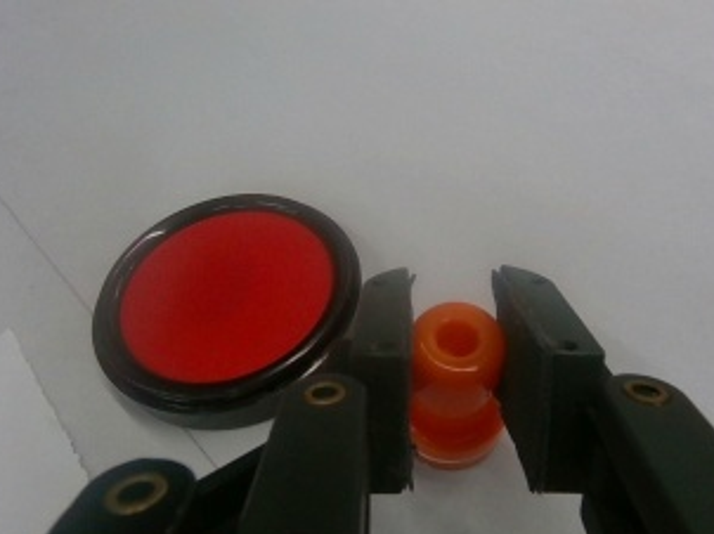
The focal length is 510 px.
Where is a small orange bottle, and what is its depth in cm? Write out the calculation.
Pixel: (455, 419)
Edge pixels: (457, 303), (457, 466)
Size in the image = 466 - 303 = 163 px
Physical size ≈ 3.3 cm
Distance from the camera = focal length * physical size / size in the image = 510 * 3.3 / 163 = 10.3 cm
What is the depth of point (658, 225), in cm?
15.4
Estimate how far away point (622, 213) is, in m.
0.158
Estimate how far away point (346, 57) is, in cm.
21.9
